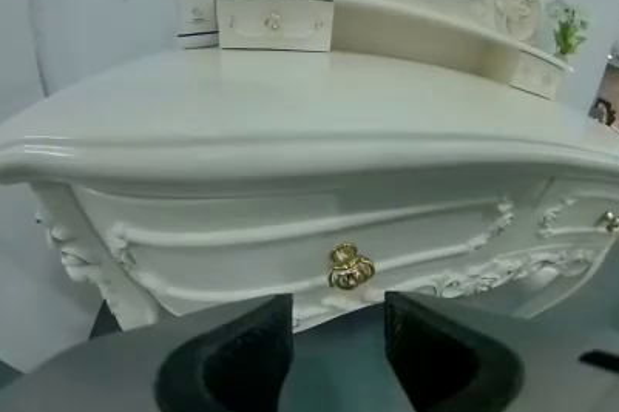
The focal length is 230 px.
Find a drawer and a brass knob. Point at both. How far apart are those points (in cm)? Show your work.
Drawer: at (252, 20), depth ≈ 28.8 cm
Brass knob: at (352, 270), depth ≈ 14.4 cm
Difference across the image ≈ 31.7 cm
Depth difference = 28.8 − 14.4 = 14.4 cm
Distance = √(difference across the image² + depth difference²) = √(31.7² + 14.4²) = 34.8 cm
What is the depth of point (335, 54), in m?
0.332
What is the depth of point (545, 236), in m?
0.233
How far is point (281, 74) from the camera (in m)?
0.188
